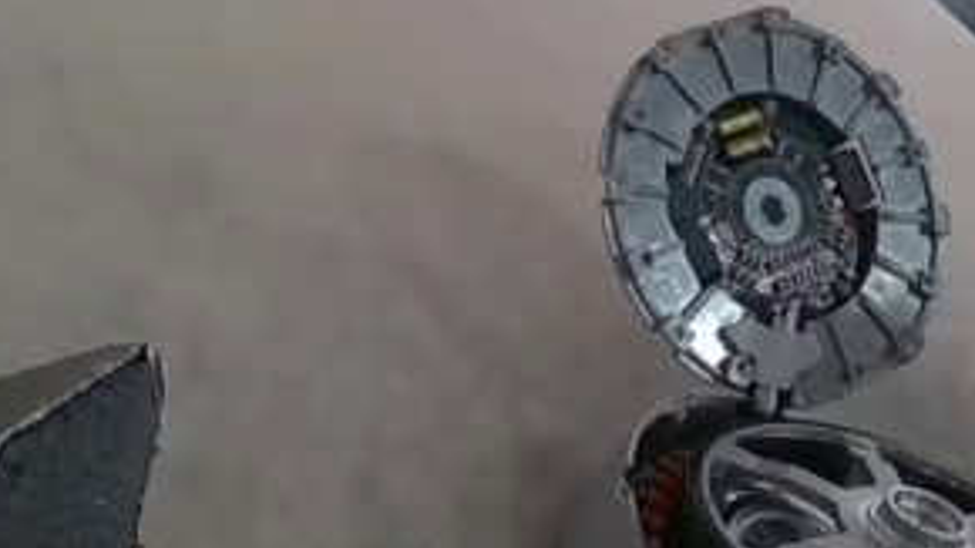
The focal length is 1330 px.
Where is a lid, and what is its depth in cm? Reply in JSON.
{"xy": [774, 213], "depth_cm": 27.3}
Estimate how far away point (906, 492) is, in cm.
23.1
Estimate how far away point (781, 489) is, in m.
0.23
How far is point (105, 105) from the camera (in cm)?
27.2
